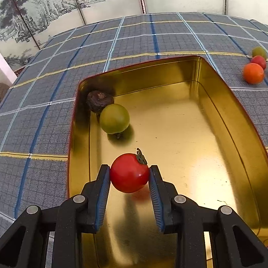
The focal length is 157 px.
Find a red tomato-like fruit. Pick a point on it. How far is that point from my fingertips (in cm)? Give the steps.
Where the fingertips would meet: pixel (128, 169), depth: about 13.1 cm
Red tomato-like fruit: pixel (129, 174), depth: about 11.2 cm
Forward = object depth - fingertip depth = 11.2 - 13.1 = -1.9 cm
Right of the fingertips: about 0.1 cm
Down from the fingertips: about -0.1 cm
Distance = sqrt(forward^2 + right^2 + down^2) = sqrt((-1.9)^2 + 0.1^2 + (-0.1)^2) = 1.9 cm
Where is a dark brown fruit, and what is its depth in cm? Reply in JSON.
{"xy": [99, 100], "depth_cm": 20.2}
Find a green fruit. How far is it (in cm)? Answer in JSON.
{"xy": [114, 118], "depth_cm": 17.7}
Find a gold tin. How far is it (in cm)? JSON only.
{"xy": [202, 78], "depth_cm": 20.2}
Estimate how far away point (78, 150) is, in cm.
16.0
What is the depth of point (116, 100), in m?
0.233
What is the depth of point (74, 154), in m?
0.147
